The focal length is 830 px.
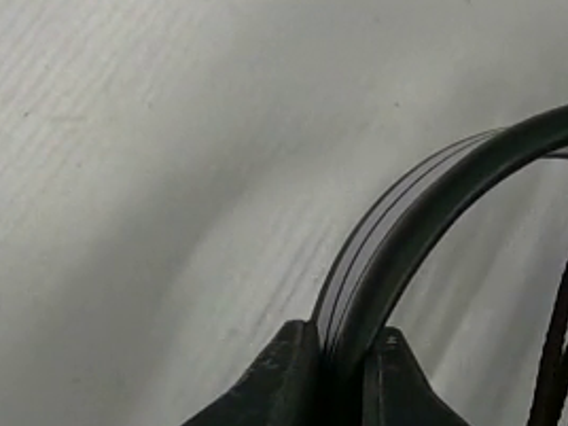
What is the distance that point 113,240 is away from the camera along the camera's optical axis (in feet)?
0.688

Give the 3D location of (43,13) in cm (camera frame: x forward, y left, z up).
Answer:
(20.7, 5.7, 4.7)

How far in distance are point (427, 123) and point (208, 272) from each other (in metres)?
0.075

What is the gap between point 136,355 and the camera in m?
0.210

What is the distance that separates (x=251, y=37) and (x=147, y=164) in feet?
0.141

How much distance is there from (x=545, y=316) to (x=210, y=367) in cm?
10.2

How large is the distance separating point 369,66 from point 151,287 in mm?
84

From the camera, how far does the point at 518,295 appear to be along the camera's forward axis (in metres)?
0.241

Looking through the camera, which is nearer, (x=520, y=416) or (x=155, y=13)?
(x=155, y=13)

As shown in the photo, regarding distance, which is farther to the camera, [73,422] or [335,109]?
[335,109]

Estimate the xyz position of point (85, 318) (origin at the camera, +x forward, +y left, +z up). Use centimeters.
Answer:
(20.7, 4.8, -2.6)

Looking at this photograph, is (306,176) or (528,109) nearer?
(306,176)

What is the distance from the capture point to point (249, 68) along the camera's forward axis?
8.67 inches

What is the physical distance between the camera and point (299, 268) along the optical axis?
22.2cm

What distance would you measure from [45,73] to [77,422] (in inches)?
3.34

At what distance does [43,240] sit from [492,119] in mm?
128

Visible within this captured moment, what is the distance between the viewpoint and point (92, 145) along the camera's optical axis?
8.22 inches

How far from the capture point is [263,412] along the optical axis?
0.337 ft

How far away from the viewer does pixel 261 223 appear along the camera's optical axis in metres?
0.220

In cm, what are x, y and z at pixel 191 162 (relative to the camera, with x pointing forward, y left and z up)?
(21.5, 2.3, 1.3)

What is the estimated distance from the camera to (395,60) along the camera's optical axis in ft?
0.761
